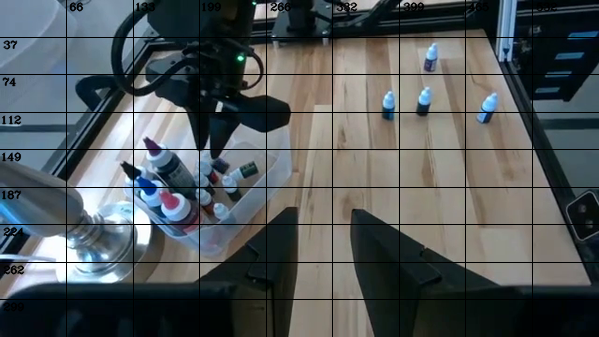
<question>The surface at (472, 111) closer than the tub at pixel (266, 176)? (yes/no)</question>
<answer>no</answer>
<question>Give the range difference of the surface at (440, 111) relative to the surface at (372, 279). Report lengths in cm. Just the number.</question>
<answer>40.8</answer>
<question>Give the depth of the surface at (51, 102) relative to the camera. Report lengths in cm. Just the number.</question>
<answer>219.9</answer>
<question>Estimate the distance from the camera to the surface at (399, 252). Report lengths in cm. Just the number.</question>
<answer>7.3</answer>
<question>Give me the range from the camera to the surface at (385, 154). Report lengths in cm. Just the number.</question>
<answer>45.7</answer>
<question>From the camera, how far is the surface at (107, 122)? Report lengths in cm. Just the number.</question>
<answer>59.9</answer>
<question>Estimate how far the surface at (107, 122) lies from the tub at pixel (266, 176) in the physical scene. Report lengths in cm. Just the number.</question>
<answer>40.5</answer>
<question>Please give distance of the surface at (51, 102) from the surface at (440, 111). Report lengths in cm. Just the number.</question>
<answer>271.2</answer>
